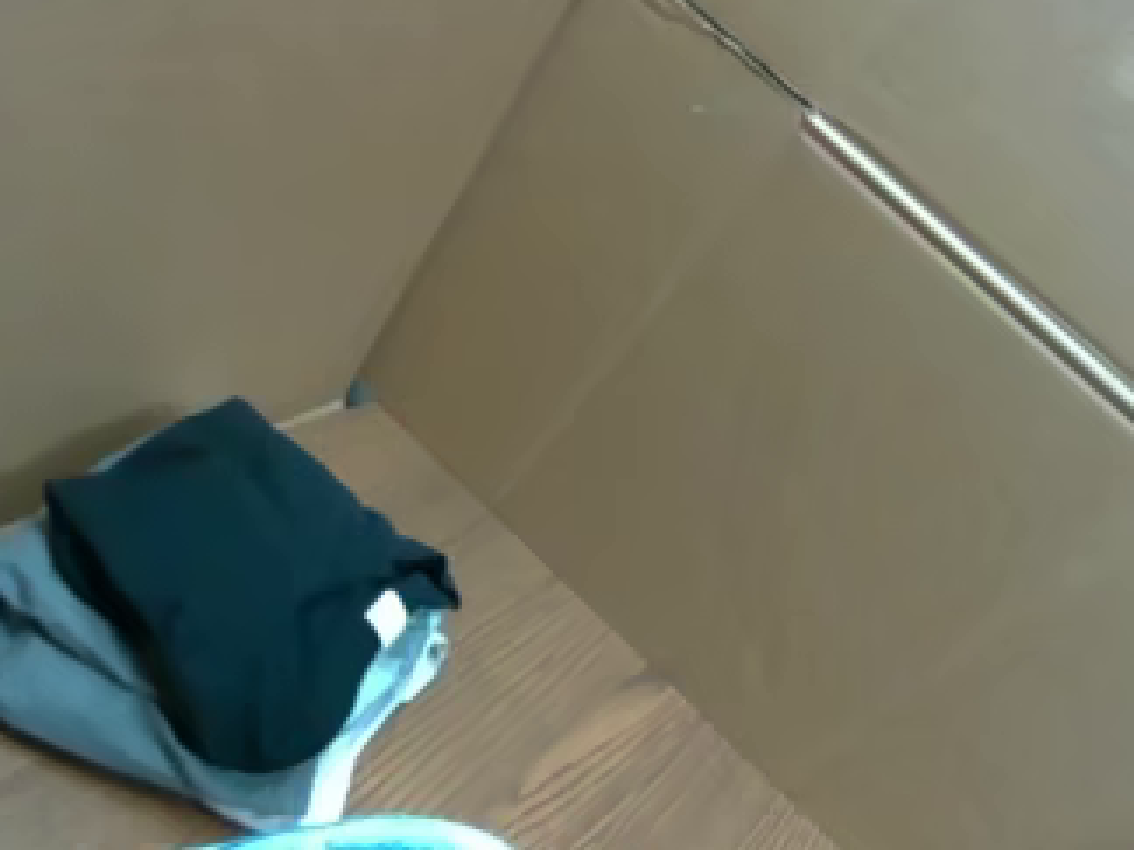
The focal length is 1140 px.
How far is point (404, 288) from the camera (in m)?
1.07
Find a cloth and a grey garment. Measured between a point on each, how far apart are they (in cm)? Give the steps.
Cloth: pixel (225, 550), depth: about 66.8 cm
Grey garment: pixel (36, 652), depth: about 67.5 cm
Difference across the image: about 13.0 cm
Depth difference = 67.5 - 66.8 = 0.7 cm
Distance = sqrt(difference across the image^2 + depth difference^2) = sqrt(13.0^2 + 0.7^2) = 13.0 cm
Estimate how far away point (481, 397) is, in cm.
106.8
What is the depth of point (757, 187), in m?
0.87
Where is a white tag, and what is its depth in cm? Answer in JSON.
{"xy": [386, 613], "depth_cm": 69.5}
